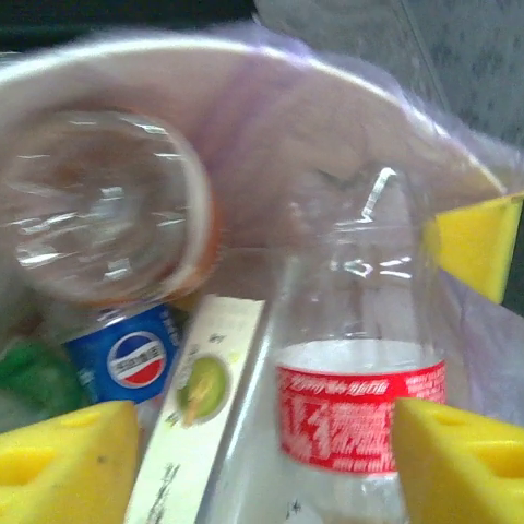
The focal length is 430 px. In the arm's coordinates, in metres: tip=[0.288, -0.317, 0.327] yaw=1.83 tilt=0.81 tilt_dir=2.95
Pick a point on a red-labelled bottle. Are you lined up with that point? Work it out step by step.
Red-labelled bottle: pixel (360, 414)
Spot straight below the gripper: (165, 401)
Gap right in the image ≈ 0.045 m
Gap up in the image ≈ -0.001 m
Image right, in the arm's axes = (cos(yaw), sin(yaw)) = (cos(1.83), sin(1.83)) = (-0.256, 0.967)
Image up, in the arm's axes = (-sin(yaw), cos(yaw)) = (-0.967, -0.256)
Move = gap right × image right + gap up × image up = 0.045 × (-0.256, 0.967) + (-0.001) × (-0.967, -0.256) = (-0.011, 0.044) m
Target = tip + move = (0.288, -0.317) + (-0.011, 0.044) = (0.277, -0.273) m
Distance to move = √((-0.011)² + 0.044²) = 0.045 m
Lined up (within 0.02 m)? 0.045 ≥ 0.02, so no
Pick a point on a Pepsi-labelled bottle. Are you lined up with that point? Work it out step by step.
Pepsi-labelled bottle: pixel (132, 364)
Spot straight below the gripper: (165, 401)
Gap right in the image ≈ -0.011 m
Gap up in the image ≈ 0.016 m
Image right, in the arm's axes = (cos(yaw), sin(yaw)) = (cos(1.83), sin(1.83)) = (-0.256, 0.967)
Image up, in the arm's axes = (-sin(yaw), cos(yaw)) = (-0.967, -0.256)
Move = gap right × image right + gap up × image up = -0.011 × (-0.256, 0.967) + 0.016 × (-0.967, -0.256) = (-0.013, -0.015) m
Target = tip + move = (0.288, -0.317) + (-0.013, -0.015) = (0.275, -0.332) m
Distance to move = √((-0.013)² + (-0.015)²) = 0.01985 m
Lined up (within 0.02 m)? 0.01985 < 0.02, so yes
